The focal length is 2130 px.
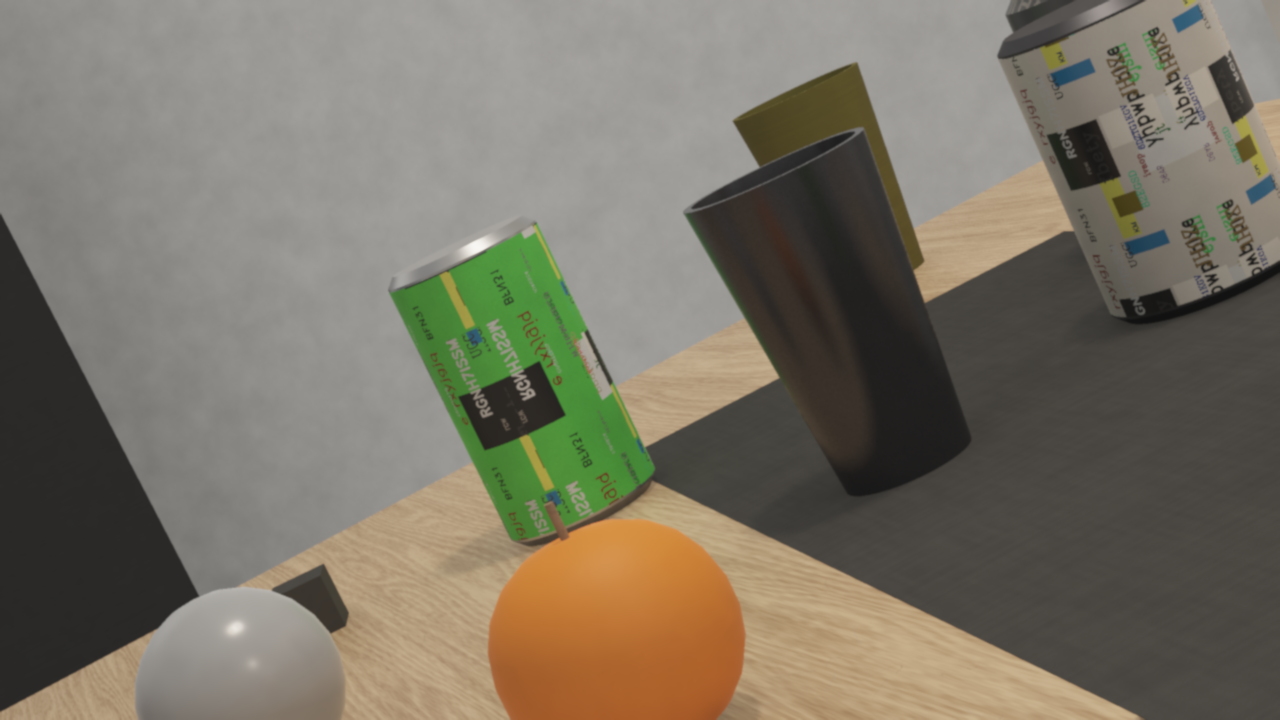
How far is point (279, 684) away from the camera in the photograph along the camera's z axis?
656 millimetres

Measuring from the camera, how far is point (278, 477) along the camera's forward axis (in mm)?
3421

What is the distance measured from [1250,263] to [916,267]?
1.201 feet

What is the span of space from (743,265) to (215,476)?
112.21 inches

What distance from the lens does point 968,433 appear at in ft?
2.313

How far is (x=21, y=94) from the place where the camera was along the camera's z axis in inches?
131.40

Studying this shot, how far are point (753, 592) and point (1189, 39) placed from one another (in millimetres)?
242

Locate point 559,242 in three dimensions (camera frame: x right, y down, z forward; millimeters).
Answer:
(-124, -182, 3294)

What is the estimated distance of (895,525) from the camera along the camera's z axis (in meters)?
0.651

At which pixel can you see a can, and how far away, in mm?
[523, 380], 836 mm

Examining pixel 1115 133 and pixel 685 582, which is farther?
pixel 1115 133

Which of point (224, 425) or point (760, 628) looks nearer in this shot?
point (760, 628)

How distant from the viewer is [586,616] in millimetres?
517

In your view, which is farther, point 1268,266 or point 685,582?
point 1268,266

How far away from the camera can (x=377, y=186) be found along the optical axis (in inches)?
130.18

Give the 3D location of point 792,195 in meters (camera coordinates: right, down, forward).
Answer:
(0.048, -0.052, 0.668)

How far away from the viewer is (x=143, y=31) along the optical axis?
329.7cm

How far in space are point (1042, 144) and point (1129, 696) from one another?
33.6 centimetres
